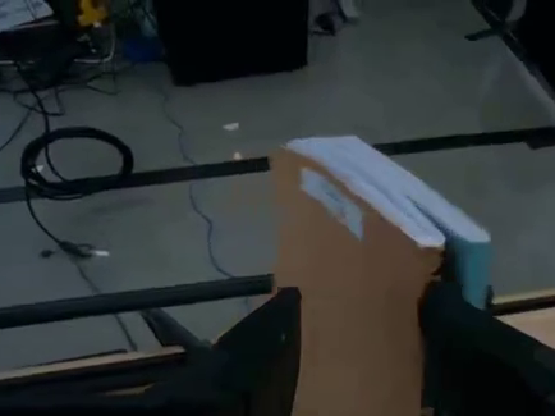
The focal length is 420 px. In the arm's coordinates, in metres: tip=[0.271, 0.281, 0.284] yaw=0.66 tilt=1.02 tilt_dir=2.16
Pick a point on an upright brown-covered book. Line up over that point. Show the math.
Upright brown-covered book: pixel (356, 282)
Where the gripper would land: (345, 347)
Error right in the image ≈ 0.001 m
Error up in the image ≈ 0.012 m
Image right, in the arm's axes = (cos(yaw), sin(yaw)) = (cos(0.66), sin(0.66)) = (0.790, 0.613)
Image up, in the arm's axes = (-sin(yaw), cos(yaw)) = (-0.613, 0.790)
Move = error right · image right + error up · image up = 0.001 · (0.790, 0.613) + 0.012 · (-0.613, 0.790) = (-0.007, 0.010) m
Goal = tip + move = (0.271, 0.281) + (-0.007, 0.010) = (0.264, 0.291) m
Distance to move = √((-0.007)² + 0.010²) = 0.012 m
Lined up before moving (within 0.02 m)? 0.012 < 0.02, so yes
